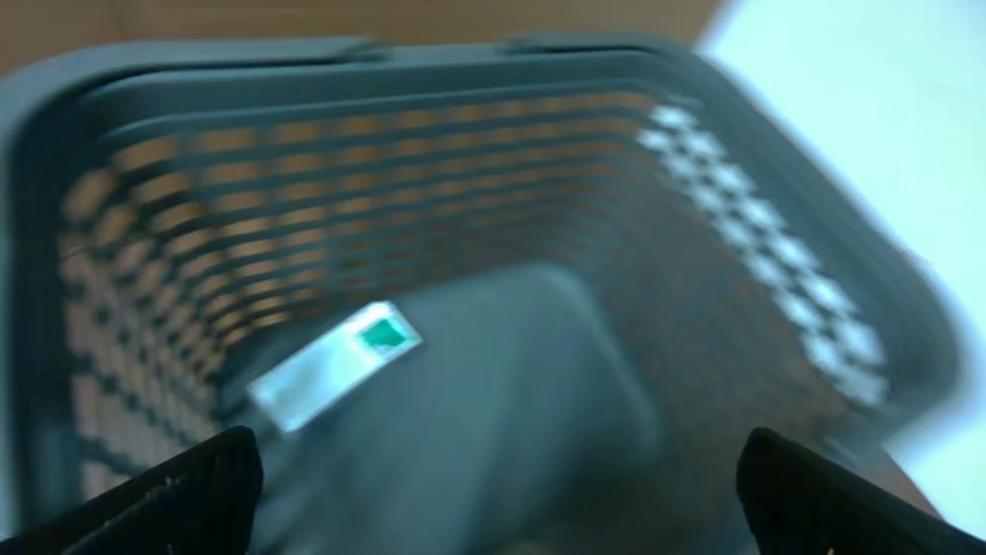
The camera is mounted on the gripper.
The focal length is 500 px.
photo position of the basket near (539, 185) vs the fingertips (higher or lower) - higher
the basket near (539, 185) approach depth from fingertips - 352 millimetres
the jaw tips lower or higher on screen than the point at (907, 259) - lower
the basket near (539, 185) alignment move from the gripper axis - right: 37 millimetres; down: 47 millimetres
